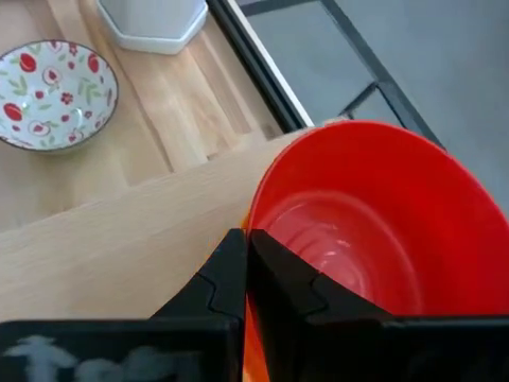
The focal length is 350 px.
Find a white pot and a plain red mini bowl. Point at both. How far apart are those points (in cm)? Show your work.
White pot: at (155, 25), depth ~ 37.4 cm
Plain red mini bowl: at (369, 202), depth ~ 16.4 cm
Difference in the image plane ~ 23.2 cm
Depth difference = 37.4 - 16.4 = 21.0 cm
Total distance = sqrt(difference in the image plane**2 + depth difference**2) = sqrt(23.2**2 + 21.0**2) = 31.3 cm
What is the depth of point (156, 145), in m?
0.370
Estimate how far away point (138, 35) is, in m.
0.384
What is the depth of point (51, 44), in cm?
33.2
